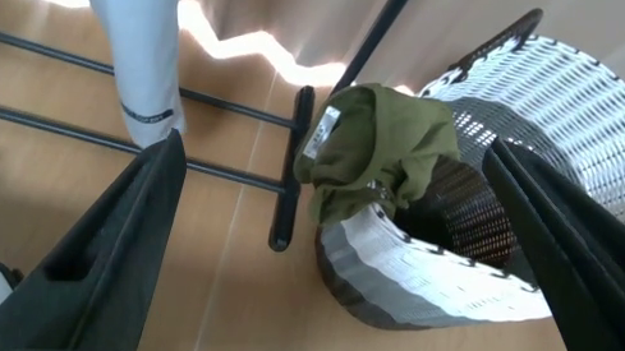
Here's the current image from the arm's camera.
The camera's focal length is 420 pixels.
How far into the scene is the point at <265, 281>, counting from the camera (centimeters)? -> 70.0 centimeters
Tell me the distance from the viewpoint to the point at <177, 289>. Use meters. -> 0.645 meters
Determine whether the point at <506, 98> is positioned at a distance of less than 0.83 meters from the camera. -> Yes
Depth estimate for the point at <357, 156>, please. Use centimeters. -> 38.3 centimeters
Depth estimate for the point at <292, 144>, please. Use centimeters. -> 78.5 centimeters
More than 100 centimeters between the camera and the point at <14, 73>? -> No
